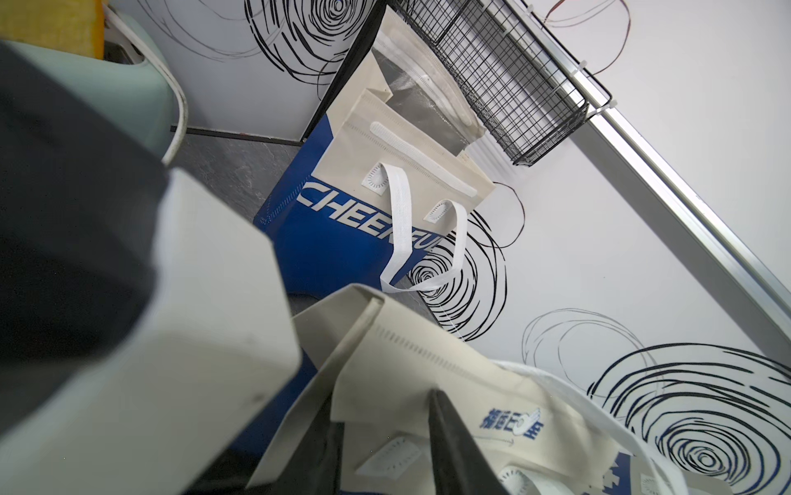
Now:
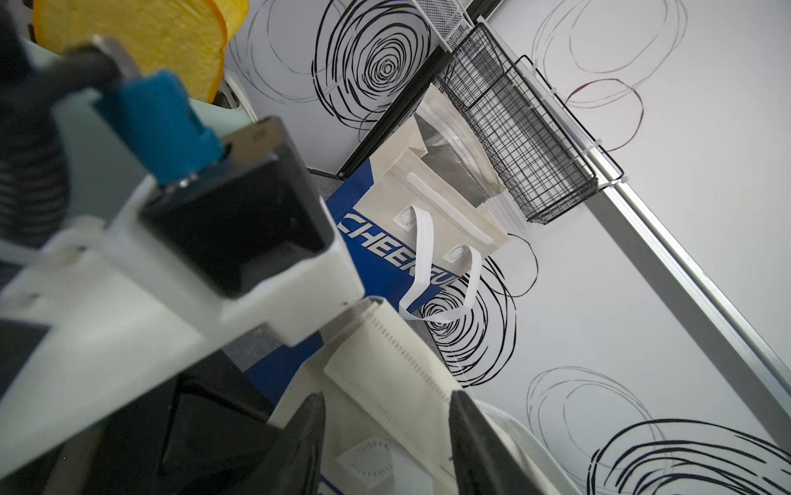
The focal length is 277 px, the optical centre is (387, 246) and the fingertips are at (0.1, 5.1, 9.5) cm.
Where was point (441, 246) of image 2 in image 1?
[420, 205]
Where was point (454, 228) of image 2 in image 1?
[433, 183]
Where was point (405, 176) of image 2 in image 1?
[368, 126]
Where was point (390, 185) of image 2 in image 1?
[351, 140]
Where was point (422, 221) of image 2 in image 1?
[395, 180]
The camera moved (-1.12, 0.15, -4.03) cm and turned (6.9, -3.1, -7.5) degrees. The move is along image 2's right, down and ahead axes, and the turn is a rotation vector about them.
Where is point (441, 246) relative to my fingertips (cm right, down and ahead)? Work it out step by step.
Same point in image 1: (420, 205)
Lens distortion: small
With the camera's turn undone = (420, 205) rotated by (-6.9, 3.1, 7.5) degrees = (438, 244)
Parallax in x = 438 − 441 = -3 px, too small to triangulate
Estimated depth ≈ 33.5 cm
Right of the camera = (x − centre x) × depth ÷ focal length = (441 − 387) × 33.5 ÷ 277 = 6.5 cm
Down from the camera = (y − centre y) × depth ÷ focal length = (246 − 246) × 33.5 ÷ 277 = 0.0 cm
Offset = (right, down, depth) − fingertips = (6.5, 0.0, 33.5) − (0.1, 5.1, 9.5) = (6.4, -5.1, 24.0) cm
Is that point where the fingertips would close? no
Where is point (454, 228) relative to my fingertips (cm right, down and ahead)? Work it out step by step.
Same point in image 1: (433, 183)
Lens distortion: small
With the camera's turn undone = (433, 183) rotated by (-6.9, 3.1, 7.5) degrees = (453, 224)
Parallax in y = 224 − 228 = -4 px, too small to triangulate
Estimated depth ≈ 32.1 cm
Right of the camera = (x − centre x) × depth ÷ focal length = (454 − 387) × 32.1 ÷ 277 = 7.8 cm
Down from the camera = (y − centre y) × depth ÷ focal length = (228 − 246) × 32.1 ÷ 277 = -2.1 cm
Offset = (right, down, depth) − fingertips = (7.8, -2.1, 32.1) − (0.1, 5.1, 9.5) = (7.7, -7.2, 22.6) cm
Is that point where the fingertips would close? no
